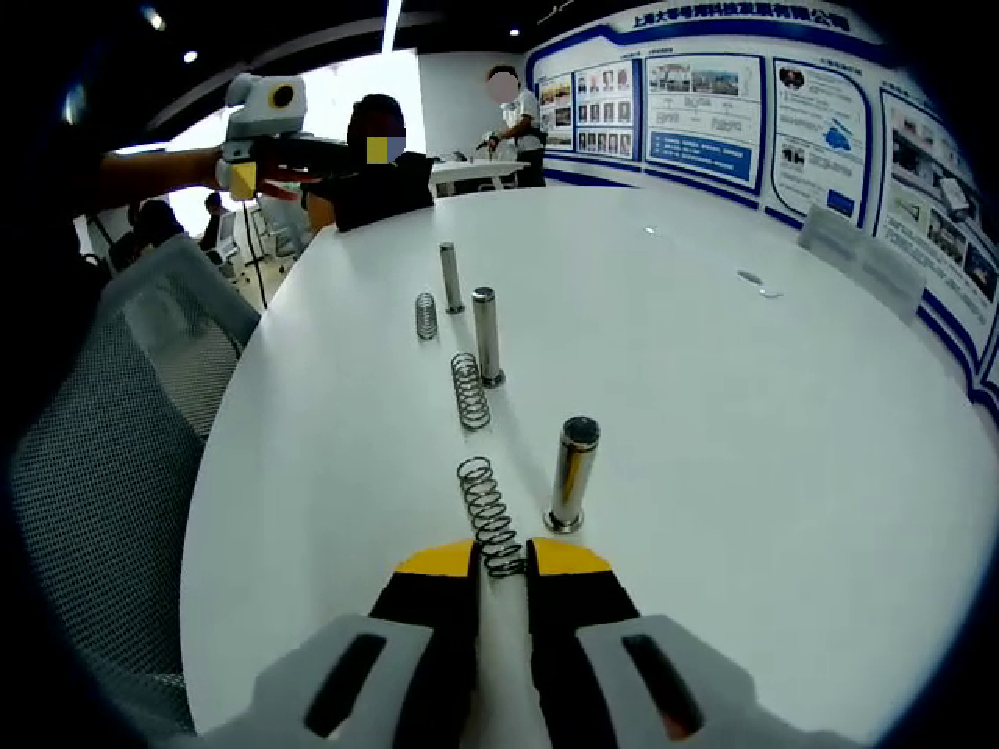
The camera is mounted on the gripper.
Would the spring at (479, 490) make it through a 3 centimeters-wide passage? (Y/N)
Y
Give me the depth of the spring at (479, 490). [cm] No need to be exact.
Looks like 14 centimeters.
